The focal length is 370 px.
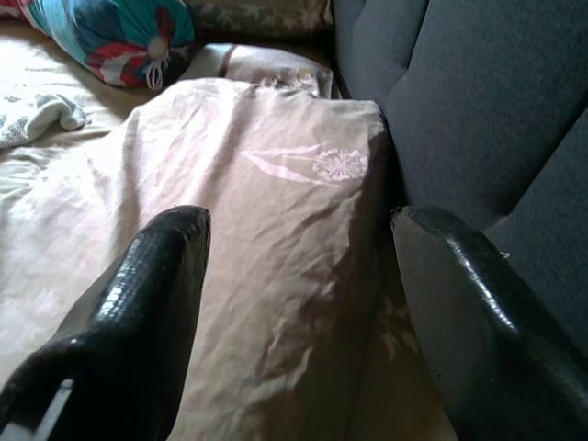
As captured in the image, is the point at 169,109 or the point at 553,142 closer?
the point at 553,142

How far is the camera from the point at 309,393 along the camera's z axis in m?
0.261

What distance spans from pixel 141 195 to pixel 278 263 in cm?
16.6

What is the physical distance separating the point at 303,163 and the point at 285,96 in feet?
0.514

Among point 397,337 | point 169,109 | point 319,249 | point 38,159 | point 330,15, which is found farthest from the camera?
point 330,15

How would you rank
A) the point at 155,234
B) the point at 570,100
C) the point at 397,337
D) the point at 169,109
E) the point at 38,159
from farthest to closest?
1. the point at 38,159
2. the point at 169,109
3. the point at 397,337
4. the point at 570,100
5. the point at 155,234

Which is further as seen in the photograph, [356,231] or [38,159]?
[38,159]

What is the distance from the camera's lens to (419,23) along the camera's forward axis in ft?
1.371

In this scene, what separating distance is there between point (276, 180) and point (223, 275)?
0.127 metres

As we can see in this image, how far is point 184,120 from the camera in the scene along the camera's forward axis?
478 millimetres

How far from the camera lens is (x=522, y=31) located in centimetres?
24.8

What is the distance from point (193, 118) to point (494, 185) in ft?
1.191

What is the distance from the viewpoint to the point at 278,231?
1.070 feet

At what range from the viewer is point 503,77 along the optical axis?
265 millimetres

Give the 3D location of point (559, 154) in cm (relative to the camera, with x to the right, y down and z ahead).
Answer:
(16.1, -3.8, 22.1)

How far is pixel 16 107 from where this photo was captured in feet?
2.132

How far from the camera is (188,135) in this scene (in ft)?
1.483

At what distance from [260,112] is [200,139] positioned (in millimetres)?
91

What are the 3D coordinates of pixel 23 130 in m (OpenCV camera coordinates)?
(-0.442, -0.145, 0.605)

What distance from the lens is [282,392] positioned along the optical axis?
0.796 feet

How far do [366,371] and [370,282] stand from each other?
0.289 ft

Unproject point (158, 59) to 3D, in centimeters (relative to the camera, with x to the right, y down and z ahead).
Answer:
(-24.6, -29.3, 67.8)

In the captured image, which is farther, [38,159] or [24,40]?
[24,40]
